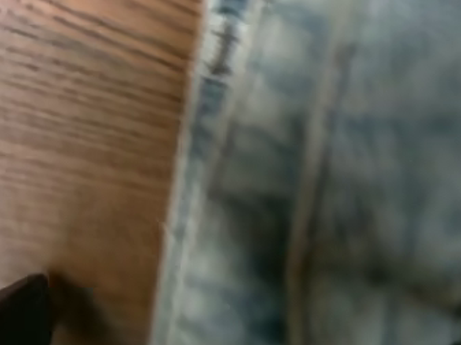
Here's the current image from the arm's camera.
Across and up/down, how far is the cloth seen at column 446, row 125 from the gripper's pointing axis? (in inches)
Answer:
right: 1.8, up: 1.0
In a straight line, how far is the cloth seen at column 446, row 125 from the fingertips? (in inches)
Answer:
2.5
